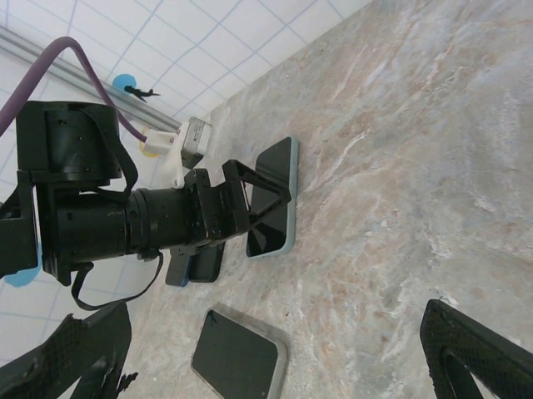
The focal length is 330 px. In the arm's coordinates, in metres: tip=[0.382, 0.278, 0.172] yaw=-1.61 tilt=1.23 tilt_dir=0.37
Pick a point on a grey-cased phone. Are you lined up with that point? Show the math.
Grey-cased phone: pixel (237, 359)
Spot straight below the gripper: (489, 366)
Gap right in the picture ≈ -0.219 m
Gap up in the picture ≈ 0.024 m
Picture right, in the arm's axes = (cos(yaw), sin(yaw)) = (cos(-1.61), sin(-1.61)) = (-0.039, -0.999)
Picture up, in the arm's axes = (-sin(yaw), cos(yaw)) = (0.999, -0.039)
Move = gap right × picture right + gap up × picture up = -0.219 × (-0.039, -0.999) + 0.024 × (0.999, -0.039) = (0.033, 0.218) m
Goal = tip + move = (0.382, 0.278) + (0.033, 0.218) = (0.415, 0.496) m
Distance to move = √(0.033² + 0.218²) = 0.220 m
Lined up (within 0.02 m)? 0.220 ≥ 0.02, so no
